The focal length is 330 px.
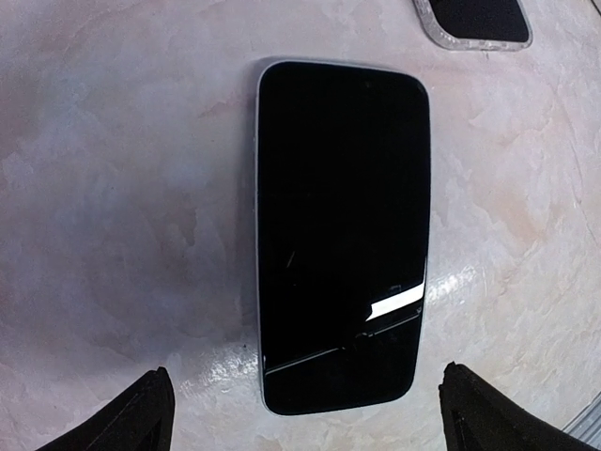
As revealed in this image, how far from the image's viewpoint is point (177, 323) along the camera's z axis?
12.5 cm

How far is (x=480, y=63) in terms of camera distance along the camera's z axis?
0.141 meters

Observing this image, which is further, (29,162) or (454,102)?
(454,102)

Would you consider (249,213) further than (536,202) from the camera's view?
No

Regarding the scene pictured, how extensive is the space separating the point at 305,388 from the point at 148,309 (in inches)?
2.93

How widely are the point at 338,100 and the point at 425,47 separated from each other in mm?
59

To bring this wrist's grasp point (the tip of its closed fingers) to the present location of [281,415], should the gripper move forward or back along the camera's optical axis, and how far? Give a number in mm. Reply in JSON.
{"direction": "forward", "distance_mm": 39}

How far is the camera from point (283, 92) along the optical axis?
117 mm

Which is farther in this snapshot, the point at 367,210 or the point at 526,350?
the point at 526,350

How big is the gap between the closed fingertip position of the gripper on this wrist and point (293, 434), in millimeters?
67

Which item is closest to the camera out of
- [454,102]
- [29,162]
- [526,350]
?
[29,162]

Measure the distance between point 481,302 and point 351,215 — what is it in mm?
88

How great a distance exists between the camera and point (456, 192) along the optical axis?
0.143 m

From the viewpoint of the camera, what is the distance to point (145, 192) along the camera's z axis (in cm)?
11.9

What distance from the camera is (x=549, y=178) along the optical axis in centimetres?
15.5

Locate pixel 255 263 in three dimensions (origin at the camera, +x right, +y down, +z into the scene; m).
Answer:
(-0.018, 0.015, 0.129)

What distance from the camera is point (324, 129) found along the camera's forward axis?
0.122 meters

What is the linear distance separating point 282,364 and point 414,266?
6.9 cm

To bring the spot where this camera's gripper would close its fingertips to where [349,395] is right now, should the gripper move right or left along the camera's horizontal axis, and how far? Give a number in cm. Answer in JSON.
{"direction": "right", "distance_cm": 2.1}

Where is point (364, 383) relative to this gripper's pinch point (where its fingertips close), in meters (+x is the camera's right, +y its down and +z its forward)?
(0.027, 0.021, 0.043)

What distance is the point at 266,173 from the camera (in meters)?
0.119

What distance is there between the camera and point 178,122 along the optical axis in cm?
11.9

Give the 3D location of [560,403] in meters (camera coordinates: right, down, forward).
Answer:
(0.206, 0.141, 0.180)

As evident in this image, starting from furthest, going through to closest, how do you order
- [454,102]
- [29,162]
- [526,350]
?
[526,350], [454,102], [29,162]

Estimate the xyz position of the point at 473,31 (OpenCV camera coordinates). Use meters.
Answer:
(0.086, -0.097, 0.130)

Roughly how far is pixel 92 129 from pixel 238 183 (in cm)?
6.6

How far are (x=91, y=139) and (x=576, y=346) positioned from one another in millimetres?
321
